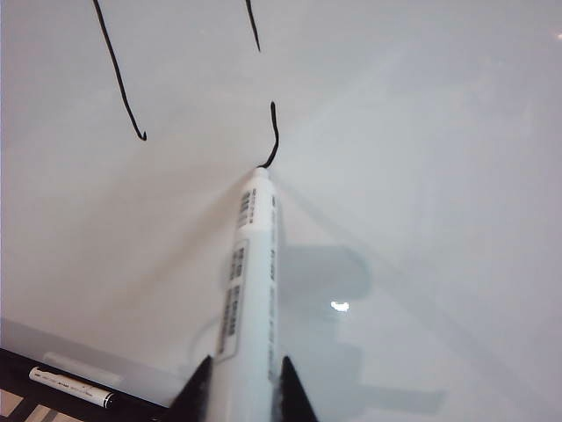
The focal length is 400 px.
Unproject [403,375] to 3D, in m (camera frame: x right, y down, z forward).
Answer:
(0.077, 0.108, 0.262)

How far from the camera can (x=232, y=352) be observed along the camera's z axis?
0.092m

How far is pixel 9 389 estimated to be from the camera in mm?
452

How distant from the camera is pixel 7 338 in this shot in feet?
1.487

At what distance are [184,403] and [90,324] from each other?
33.4 centimetres

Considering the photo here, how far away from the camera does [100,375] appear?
0.424m

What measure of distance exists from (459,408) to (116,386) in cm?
34.2

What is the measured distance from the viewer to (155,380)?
38.4 cm

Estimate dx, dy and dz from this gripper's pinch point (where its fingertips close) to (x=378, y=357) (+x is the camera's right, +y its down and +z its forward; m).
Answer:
(0.069, 0.060, 0.168)

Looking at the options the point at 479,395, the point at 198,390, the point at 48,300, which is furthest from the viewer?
the point at 48,300

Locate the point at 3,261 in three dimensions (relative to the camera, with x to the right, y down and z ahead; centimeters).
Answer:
(-25.6, 4.7, 36.3)

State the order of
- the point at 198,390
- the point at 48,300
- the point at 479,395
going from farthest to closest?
the point at 48,300, the point at 479,395, the point at 198,390

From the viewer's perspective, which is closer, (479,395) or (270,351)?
(270,351)

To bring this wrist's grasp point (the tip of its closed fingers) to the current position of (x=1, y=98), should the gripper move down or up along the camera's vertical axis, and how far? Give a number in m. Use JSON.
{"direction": "up", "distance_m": 0.123}

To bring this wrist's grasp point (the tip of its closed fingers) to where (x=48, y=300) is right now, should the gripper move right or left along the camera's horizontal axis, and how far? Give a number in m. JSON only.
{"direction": "left", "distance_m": 0.209}

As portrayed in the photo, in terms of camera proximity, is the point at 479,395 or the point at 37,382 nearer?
the point at 479,395

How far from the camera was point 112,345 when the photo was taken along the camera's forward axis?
1.220 ft

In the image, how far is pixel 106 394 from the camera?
1.421 ft

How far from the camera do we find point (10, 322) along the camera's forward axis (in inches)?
16.63

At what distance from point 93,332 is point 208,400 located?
0.342 m

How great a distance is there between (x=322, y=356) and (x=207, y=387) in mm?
207

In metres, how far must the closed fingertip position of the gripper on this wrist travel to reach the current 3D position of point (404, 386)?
0.206

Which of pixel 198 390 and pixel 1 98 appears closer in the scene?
pixel 198 390

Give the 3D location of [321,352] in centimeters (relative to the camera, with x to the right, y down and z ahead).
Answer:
(2.5, 9.8, 27.5)

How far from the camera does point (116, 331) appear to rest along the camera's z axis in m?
0.356

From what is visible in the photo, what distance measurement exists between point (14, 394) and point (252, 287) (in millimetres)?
485

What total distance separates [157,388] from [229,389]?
0.359m
